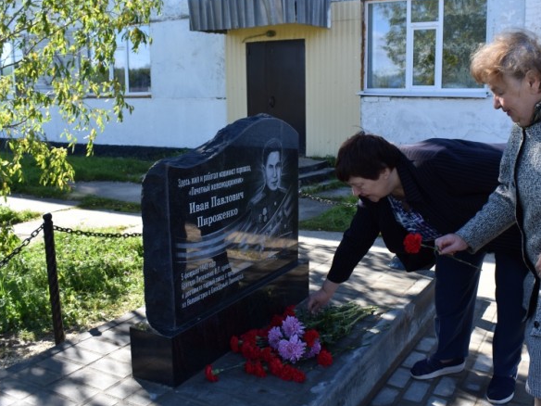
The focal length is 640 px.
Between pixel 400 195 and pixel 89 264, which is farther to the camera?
pixel 89 264

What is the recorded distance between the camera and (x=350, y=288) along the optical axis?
4.76 metres

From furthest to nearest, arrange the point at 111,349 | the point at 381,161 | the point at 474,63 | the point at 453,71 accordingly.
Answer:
the point at 453,71 > the point at 111,349 > the point at 381,161 > the point at 474,63

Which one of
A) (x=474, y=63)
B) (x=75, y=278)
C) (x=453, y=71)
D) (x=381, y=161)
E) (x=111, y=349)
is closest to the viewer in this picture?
(x=474, y=63)

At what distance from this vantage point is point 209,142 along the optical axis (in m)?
3.54

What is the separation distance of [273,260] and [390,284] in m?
1.12

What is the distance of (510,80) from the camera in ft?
7.34

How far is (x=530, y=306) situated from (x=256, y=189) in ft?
6.03

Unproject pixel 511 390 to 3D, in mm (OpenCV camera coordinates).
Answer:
(1308, 1017, 3411)

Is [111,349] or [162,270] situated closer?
[162,270]

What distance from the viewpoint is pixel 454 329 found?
3.59 meters

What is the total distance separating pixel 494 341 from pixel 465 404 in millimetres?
375

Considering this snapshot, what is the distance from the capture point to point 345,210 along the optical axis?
821 cm

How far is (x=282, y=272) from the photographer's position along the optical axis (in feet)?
13.8

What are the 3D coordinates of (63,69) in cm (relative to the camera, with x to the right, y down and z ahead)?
(-181, -117, 566)

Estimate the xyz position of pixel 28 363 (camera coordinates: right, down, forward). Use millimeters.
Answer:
(-1329, 883, 3569)

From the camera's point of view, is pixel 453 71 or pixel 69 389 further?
pixel 453 71

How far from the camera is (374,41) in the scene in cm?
1144

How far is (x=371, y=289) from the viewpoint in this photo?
464 cm

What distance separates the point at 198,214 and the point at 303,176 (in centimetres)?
737

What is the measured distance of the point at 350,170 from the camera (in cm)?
310

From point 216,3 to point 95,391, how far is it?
9896mm

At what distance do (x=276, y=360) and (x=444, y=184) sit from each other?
1.25m
